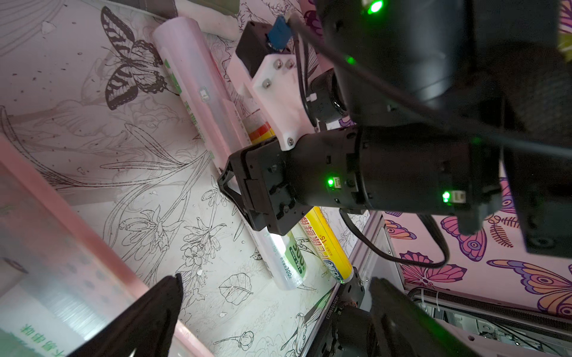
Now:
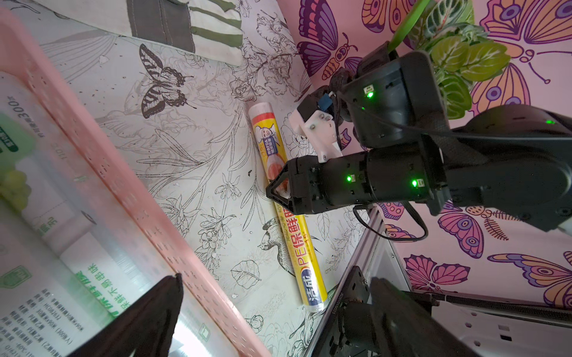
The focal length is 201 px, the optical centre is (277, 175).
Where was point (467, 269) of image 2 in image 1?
[464, 270]
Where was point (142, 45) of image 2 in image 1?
[105, 9]
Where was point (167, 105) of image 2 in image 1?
[141, 92]
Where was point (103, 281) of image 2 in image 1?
[44, 343]
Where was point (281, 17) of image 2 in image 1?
out of view
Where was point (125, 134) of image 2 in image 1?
[84, 132]
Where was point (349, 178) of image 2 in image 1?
moved
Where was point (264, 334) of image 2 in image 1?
[254, 350]
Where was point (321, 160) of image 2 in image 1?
moved
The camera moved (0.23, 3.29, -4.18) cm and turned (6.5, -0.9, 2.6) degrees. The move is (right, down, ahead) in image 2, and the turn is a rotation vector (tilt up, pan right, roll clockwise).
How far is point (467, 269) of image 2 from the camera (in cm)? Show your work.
Match in image 1: (464, 270)
Lens distortion: small
With the camera's turn undone = (464, 270) rotated by (-6.5, 0.9, -2.6) degrees = (487, 292)
Parallax in y = 292 - 269 = 23 px
Pixels from centre = 292 - 175 = 117 px
Depth = (focal length × move down - pixels from centre × move ahead) / parallax = (201 × 3.29 - 117 × (-4.18)) / 23 = (661.29 - (-489.06)) / 23 = 1150.35 / 23 = 50.0 cm
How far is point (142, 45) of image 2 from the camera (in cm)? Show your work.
Match in image 1: (105, 9)
Lens distortion: small, but non-square pixels can throw off triangulation
Depth ≈ 24.1 cm
